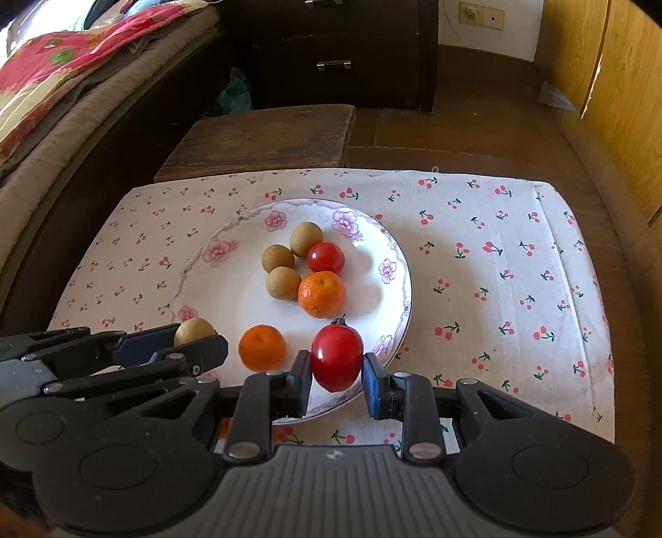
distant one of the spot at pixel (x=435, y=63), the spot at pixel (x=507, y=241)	The spot at pixel (x=435, y=63)
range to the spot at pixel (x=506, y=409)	7.1 cm
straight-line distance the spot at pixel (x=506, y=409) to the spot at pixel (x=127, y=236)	40.6 cm
